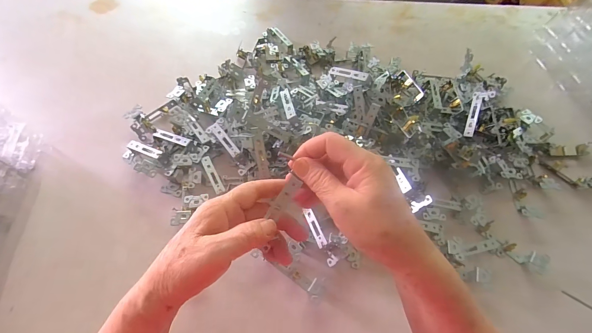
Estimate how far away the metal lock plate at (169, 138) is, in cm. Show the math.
Endpoints: (155, 132), (189, 143)
Real size ~ 5.5 cm
Size in the image = sqrt((189 - 155)**2 + (143 - 132)**2) = 36 px
Focal length ~ 290 px
Distance from the camera = focal length * real size / size in the image = 290 * 5.5 / 36 = 44.3 cm
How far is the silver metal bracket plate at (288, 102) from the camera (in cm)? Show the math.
Endpoints: (283, 89), (291, 118)
Real size ~ 4.3 cm
Size in the image = sqrt((291 - 283)**2 + (118 - 89)**2) = 30 px
Distance from the camera = focal length * real size / size in the image = 290 * 4.3 / 30 = 41.6 cm
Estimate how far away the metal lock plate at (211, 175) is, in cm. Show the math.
Endpoints: (203, 157), (221, 193)
Real size ~ 6.1 cm
Size in the image = sqrt((221 - 203)**2 + (193 - 157)**2) = 40 px
Distance from the camera = focal length * real size / size in the image = 290 * 6.1 / 40 = 44.2 cm
